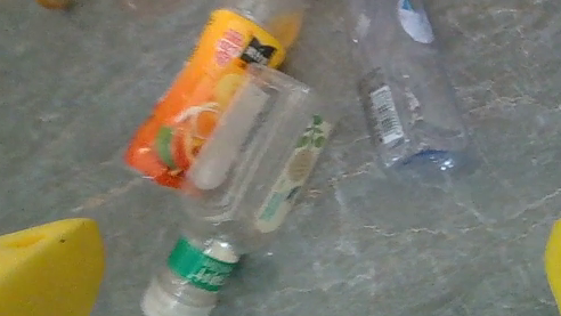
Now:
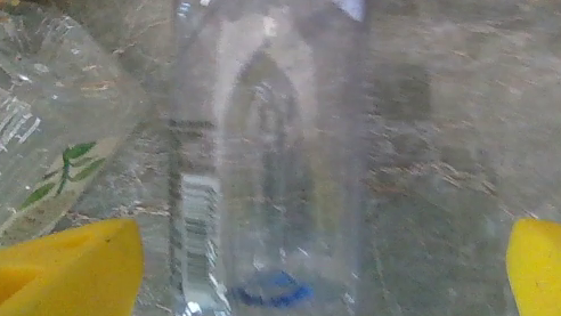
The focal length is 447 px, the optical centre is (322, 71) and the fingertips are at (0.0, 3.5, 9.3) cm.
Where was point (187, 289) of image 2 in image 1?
[385, 136]
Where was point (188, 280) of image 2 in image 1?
[385, 132]
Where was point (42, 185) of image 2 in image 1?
[306, 134]
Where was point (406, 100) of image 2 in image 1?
[471, 74]
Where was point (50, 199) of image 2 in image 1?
[307, 150]
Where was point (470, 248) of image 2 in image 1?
[534, 134]
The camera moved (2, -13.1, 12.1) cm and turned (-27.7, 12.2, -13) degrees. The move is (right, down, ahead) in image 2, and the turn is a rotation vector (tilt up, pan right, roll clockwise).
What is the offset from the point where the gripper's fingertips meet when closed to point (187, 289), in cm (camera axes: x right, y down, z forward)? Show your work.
In image 1: (385, 136)
Lens distortion: small
Corrected for the turn = (385, 136) rotated by (27.7, -12.2, 13) degrees = (298, -83)
Parallax in y = -83 - 289 = -372 px
Pixels from centre = -83 - 71 = -154 px
Depth = (focal length × move down - pixels from centre × move ahead) / parallax = (447 × (-13.1) - (-154) × 12.1) / (-372) = (-5855.7 - (-1863.4)) / (-372) = -3992.3 / (-372) = 10.7 cm
Right of the camera = (x - centre x) × depth / focal length = (187 - 322) × 10.7 / 447 = -3.2 cm
Down from the camera = (y - centre y) × depth / focal length = (289 - 71) × 10.7 / 447 = 5.2 cm
From the fingertips = (right, down, depth) - fingertips = (-3.2, 5.2, 10.7) - (0.0, 3.5, 9.3) = (-3.2, 1.7, 1.4) cm
Between the fingers? no
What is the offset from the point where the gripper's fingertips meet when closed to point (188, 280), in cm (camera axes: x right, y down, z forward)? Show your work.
In image 1: (385, 132)
Lens distortion: small
Corrected for the turn = (385, 132) rotated by (27.7, -12.2, 13) degrees = (299, -87)
Parallax in y = -87 - 280 = -367 px
Pixels from centre = -87 - 71 = -158 px
Depth = (focal length × move down - pixels from centre × move ahead) / parallax = (447 × (-13.1) - (-158) × 12.1) / (-367) = (-5855.7 - (-1911.8)) / (-367) = -3943.9 / (-367) = 10.7 cm
Right of the camera = (x - centre x) × depth / focal length = (188 - 322) × 10.7 / 447 = -3.2 cm
Down from the camera = (y - centre y) × depth / focal length = (280 - 71) × 10.7 / 447 = 5.0 cm
From the fingertips = (right, down, depth) - fingertips = (-3.2, 5.0, 10.7) - (0.0, 3.5, 9.3) = (-3.2, 1.5, 1.4) cm
Between the fingers? no
